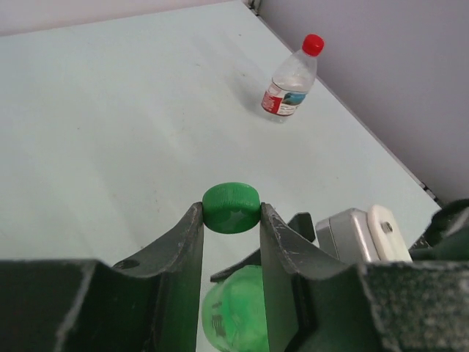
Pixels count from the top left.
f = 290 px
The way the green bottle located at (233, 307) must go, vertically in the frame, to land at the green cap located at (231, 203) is up.
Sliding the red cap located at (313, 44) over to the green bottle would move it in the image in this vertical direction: down.
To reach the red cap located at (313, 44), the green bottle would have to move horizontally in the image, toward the right.
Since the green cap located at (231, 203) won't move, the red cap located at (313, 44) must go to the left in the image to meet it.
